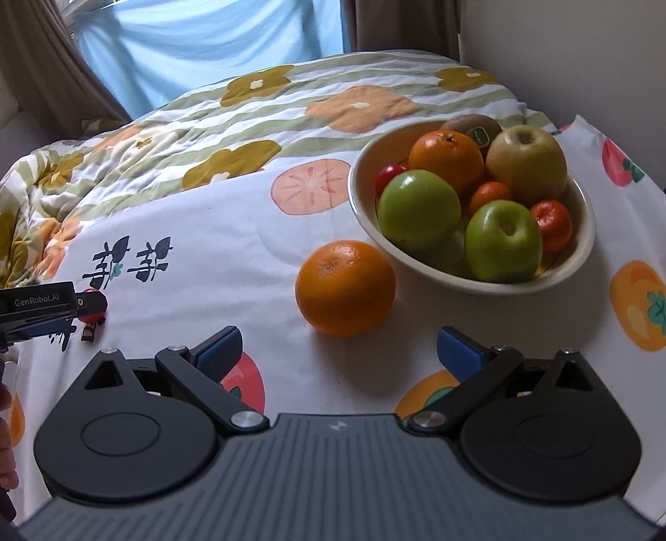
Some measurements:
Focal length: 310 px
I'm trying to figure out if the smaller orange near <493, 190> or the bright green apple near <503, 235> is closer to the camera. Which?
The bright green apple.
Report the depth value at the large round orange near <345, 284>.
0.162m.
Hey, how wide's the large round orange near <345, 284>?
0.057m.
